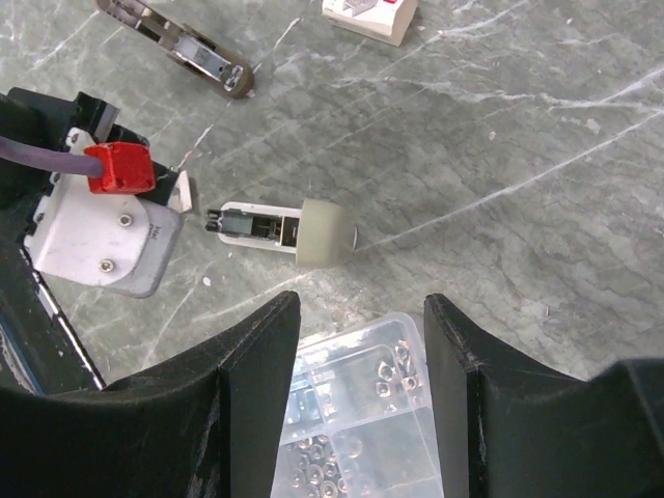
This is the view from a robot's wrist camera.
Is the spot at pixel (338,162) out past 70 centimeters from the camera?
no

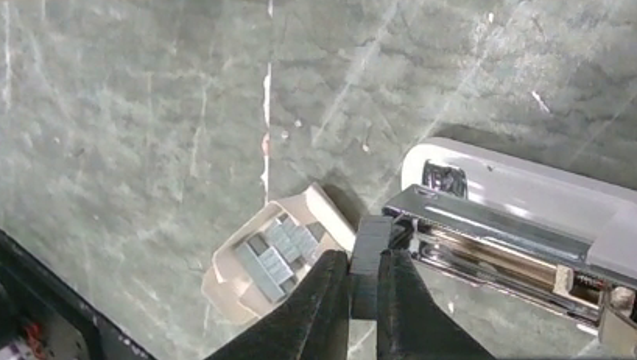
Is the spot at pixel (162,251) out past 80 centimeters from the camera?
no

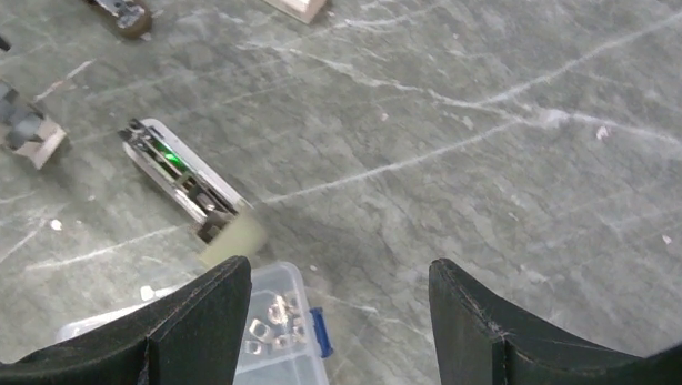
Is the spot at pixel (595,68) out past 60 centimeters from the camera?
no

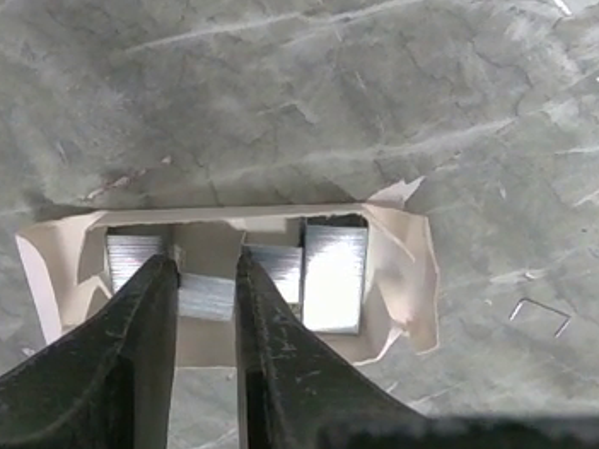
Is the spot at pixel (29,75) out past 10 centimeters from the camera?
yes

